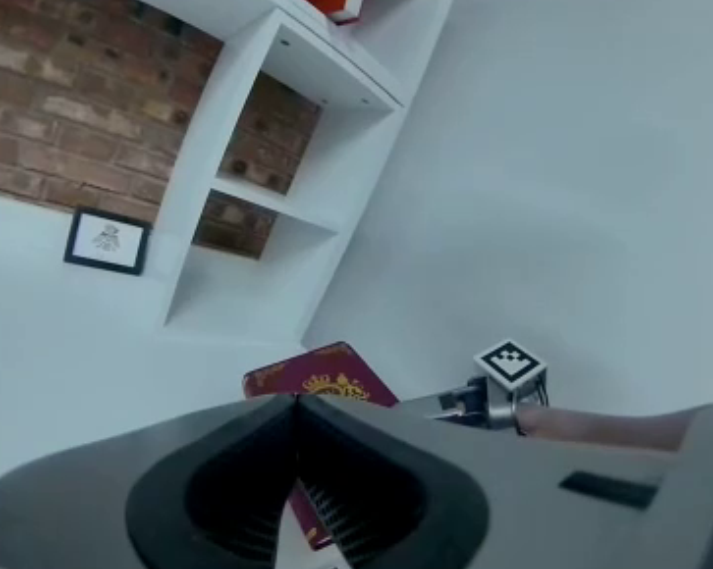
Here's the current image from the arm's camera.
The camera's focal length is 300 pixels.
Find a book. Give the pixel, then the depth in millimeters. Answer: (325, 381), 402 mm
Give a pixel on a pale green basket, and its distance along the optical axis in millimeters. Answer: No pale green basket in view.
